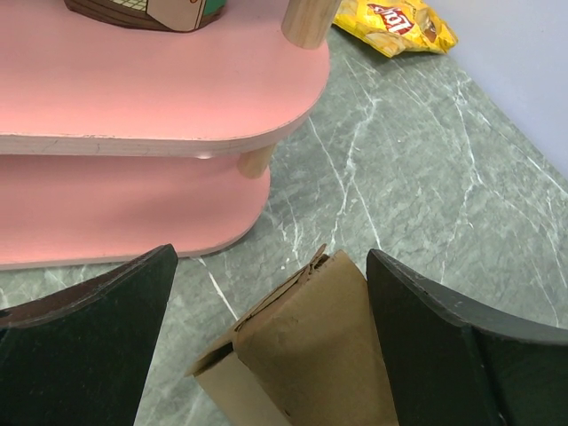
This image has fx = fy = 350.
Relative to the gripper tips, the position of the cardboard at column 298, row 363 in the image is lower.
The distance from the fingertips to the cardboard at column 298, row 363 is 0.051 m.
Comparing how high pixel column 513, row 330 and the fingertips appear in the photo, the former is lower.
